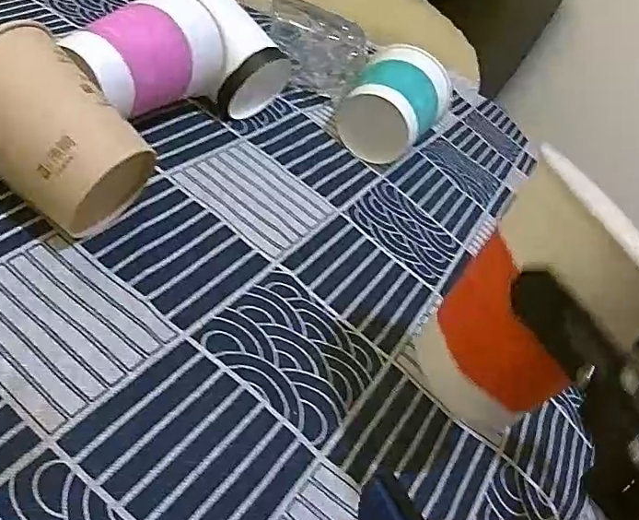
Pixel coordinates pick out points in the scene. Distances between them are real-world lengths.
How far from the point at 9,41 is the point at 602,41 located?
978mm

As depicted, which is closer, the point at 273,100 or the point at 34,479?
the point at 34,479

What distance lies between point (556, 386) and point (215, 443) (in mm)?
128

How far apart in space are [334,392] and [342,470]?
1.45 inches

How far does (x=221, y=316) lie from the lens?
24.4 cm

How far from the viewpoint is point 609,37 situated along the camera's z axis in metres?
0.861

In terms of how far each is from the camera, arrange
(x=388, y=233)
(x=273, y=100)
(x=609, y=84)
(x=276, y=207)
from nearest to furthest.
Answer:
(x=276, y=207) → (x=388, y=233) → (x=273, y=100) → (x=609, y=84)

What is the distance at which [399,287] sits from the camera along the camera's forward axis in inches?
12.72

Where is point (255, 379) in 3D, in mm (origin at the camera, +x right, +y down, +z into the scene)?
(-26, 48, 228)

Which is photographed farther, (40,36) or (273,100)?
(273,100)

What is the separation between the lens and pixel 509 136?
632 millimetres

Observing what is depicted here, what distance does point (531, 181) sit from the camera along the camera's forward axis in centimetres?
18.4

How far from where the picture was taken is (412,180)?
0.423 metres

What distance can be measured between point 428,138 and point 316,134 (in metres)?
0.143

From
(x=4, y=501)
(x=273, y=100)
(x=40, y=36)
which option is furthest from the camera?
(x=273, y=100)

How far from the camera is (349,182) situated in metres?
0.375

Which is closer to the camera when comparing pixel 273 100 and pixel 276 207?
pixel 276 207

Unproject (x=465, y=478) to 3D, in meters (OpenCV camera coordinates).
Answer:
(0.073, 0.099, 0.251)

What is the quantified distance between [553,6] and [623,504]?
3.437 ft

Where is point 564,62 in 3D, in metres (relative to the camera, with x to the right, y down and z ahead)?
(0.472, -0.370, 0.951)

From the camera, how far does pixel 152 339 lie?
0.217 metres

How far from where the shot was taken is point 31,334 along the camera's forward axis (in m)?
0.191

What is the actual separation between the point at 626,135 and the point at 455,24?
0.404 m
